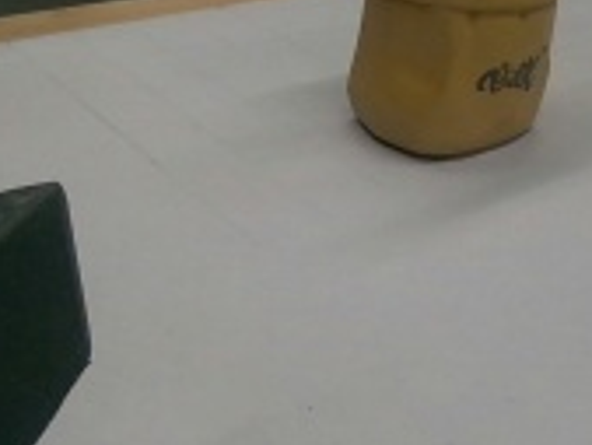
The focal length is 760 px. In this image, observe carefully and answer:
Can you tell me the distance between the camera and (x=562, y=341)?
0.210 meters

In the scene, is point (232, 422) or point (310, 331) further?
point (310, 331)

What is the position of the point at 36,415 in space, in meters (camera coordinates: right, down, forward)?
(-0.028, 0.021, 0.086)

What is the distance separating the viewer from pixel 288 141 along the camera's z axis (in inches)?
12.47

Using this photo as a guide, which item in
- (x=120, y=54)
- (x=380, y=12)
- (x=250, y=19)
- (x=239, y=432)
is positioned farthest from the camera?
(x=250, y=19)

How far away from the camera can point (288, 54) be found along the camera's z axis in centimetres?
40.3

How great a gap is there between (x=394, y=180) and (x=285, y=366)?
0.110 m

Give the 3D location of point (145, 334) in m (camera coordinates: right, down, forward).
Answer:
(-0.040, 0.031, 0.214)

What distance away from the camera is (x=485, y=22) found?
276mm

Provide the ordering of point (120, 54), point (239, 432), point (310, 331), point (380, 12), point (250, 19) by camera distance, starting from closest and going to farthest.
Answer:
point (239, 432), point (310, 331), point (380, 12), point (120, 54), point (250, 19)

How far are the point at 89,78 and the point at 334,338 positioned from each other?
0.696 ft

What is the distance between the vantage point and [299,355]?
0.207 metres

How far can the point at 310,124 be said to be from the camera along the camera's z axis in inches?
12.99

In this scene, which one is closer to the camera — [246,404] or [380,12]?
[246,404]

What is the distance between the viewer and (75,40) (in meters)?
0.409

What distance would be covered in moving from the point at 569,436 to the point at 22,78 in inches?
11.45

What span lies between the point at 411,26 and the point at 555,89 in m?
0.122

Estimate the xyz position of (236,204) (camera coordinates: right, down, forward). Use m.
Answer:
(-0.020, -0.006, 0.273)

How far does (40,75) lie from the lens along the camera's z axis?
36.9 cm

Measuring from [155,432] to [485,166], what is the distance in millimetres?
175

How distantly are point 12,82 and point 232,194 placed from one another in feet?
0.463

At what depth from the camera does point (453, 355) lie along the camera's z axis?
0.206m

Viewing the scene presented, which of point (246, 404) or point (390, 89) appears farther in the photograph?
point (390, 89)
